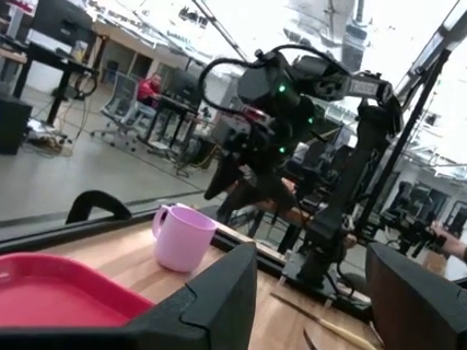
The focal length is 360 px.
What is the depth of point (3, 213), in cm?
230.8
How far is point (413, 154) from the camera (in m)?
4.907
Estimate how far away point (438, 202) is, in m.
4.873
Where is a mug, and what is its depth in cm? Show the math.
Location: (184, 233)
Edge pixels: (166, 267), (190, 209)
Size in pixels = √((190 − 166)² + (267 − 209)²) = 63 px
Actual size ≈ 11.0 cm
Distance from the camera = focal length × actual size / size in pixels = 360 × 11.0 / 63 = 62.9 cm
